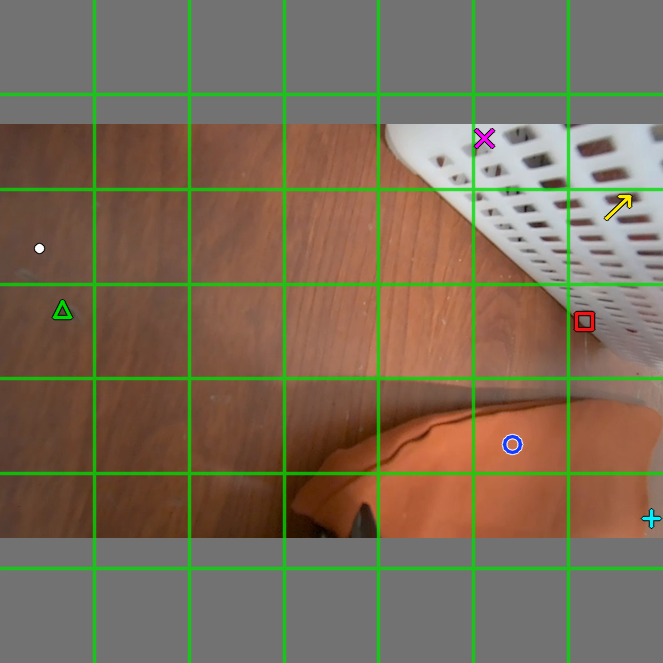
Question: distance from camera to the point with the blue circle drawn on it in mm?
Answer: ~156 mm

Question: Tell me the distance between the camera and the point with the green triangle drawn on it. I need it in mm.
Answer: ~70 mm

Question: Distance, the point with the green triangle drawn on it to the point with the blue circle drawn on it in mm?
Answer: ~185 mm

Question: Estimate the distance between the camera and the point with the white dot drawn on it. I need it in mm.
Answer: ~69 mm

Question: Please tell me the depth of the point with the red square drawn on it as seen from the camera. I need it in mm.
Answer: ~192 mm

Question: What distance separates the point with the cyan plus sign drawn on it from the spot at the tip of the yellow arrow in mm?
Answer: ~399 mm

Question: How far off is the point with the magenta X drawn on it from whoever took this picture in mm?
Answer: ~86 mm

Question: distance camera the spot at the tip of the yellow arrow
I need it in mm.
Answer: ~82 mm

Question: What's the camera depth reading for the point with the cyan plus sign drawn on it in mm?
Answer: ~303 mm

